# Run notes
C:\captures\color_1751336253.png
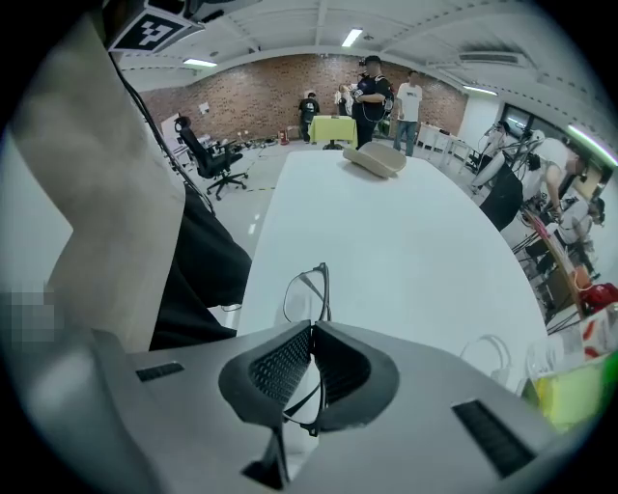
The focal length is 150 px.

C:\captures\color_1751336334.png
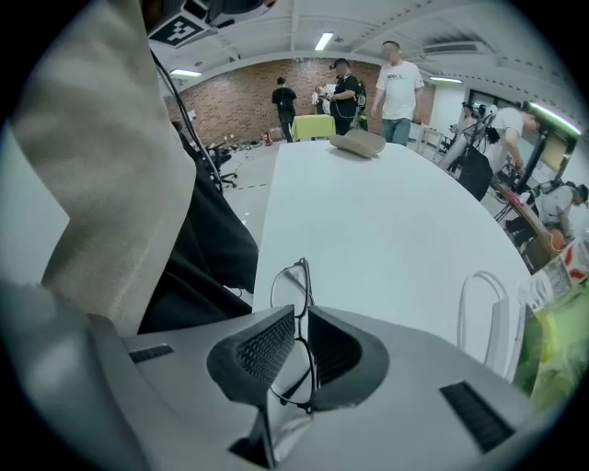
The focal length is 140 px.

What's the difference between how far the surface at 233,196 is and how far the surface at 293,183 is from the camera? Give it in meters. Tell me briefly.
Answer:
Estimated 1.470 m.
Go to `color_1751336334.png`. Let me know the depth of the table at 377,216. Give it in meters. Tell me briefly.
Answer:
About 0.219 m.
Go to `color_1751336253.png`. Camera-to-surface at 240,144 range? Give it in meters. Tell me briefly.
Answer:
Somewhere near 3.559 m.
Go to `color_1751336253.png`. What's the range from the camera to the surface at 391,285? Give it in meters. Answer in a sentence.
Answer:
The depth is 0.182 m.
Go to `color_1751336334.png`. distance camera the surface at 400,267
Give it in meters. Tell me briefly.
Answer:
0.157 m from the camera.
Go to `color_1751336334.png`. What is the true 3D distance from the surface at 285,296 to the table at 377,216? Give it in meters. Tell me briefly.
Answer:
Best guess: 0.195 m.
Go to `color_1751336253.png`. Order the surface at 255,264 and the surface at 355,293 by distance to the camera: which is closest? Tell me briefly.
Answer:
Going with the surface at 355,293.
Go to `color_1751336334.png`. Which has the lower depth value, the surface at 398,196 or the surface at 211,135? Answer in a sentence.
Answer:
The surface at 398,196 is closer to the camera.
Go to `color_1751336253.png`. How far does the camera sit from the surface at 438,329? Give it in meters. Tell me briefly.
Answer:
Estimated at 0.138 m.
